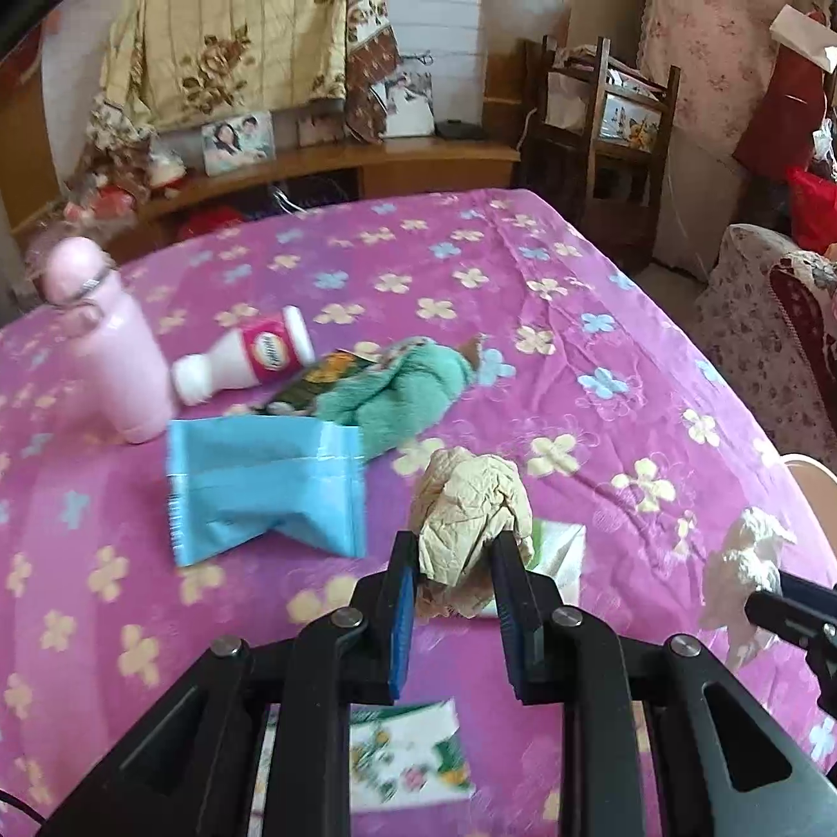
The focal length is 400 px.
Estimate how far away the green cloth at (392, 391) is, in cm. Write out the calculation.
True size: about 5.0 cm
Endpoints: (376, 365), (419, 432)
Size in the image = sqrt((419 - 376)^2 + (432 - 365)^2) = 80 px
Distance from the camera = focal length * true size / size in the image = 400 * 5.0 / 80 = 25.0 cm
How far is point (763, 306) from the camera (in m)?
0.649
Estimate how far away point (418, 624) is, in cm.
19.4
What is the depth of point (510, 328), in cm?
34.9
